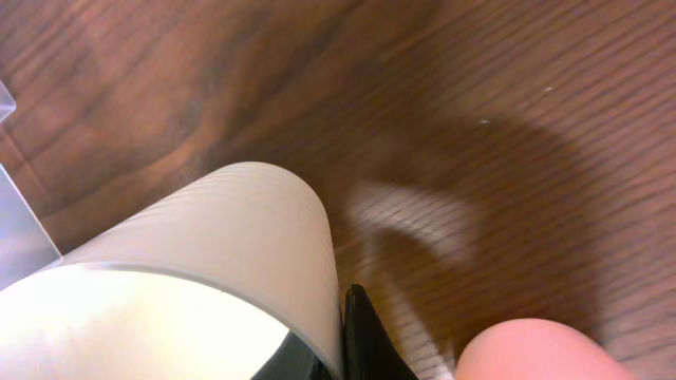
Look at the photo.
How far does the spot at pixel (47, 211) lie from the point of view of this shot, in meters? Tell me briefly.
Approximately 0.173 m.
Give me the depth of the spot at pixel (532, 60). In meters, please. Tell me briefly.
0.118 m or so.
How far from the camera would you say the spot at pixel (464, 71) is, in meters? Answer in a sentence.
The camera is 0.123 m from the spot at pixel (464, 71).
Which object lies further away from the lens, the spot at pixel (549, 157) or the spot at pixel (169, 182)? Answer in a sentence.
That would be the spot at pixel (169, 182).
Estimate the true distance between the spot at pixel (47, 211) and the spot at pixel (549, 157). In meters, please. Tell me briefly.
Around 0.232 m.
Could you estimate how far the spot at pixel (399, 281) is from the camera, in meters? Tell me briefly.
Depth: 0.143 m.
